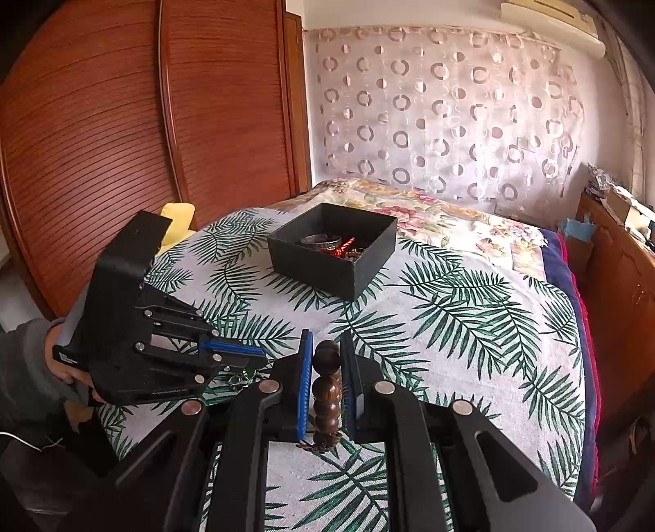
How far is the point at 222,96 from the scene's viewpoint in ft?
2.704

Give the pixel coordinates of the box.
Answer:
(334, 254)

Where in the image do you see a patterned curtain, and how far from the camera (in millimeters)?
(442, 111), 1467 millimeters

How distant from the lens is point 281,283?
0.326 meters

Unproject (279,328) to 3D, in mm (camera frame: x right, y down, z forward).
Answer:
(-50, 56, 263)

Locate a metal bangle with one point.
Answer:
(317,240)

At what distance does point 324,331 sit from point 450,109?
1.996 metres

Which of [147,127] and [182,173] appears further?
[182,173]

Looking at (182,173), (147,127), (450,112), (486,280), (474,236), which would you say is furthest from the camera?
(450,112)

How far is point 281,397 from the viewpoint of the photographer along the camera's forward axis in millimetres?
75

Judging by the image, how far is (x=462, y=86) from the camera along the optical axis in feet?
4.137

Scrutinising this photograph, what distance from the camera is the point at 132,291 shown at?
97mm

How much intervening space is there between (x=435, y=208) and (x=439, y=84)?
44.19 inches

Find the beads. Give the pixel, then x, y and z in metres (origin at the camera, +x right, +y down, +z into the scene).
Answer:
(328, 383), at (0.001, 0.052, 0.114)

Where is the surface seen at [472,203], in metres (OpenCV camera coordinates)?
(1.193, -0.597, 1.756)

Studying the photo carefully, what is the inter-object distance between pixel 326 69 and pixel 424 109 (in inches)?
37.00

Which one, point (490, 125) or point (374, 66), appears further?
point (374, 66)

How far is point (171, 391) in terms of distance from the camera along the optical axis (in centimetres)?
12.9

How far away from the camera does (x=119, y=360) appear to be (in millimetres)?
115

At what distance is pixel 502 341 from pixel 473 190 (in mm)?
1935

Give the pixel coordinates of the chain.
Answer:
(242, 379)

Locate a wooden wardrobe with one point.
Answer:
(123, 143)

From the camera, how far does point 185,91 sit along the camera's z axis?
668 mm
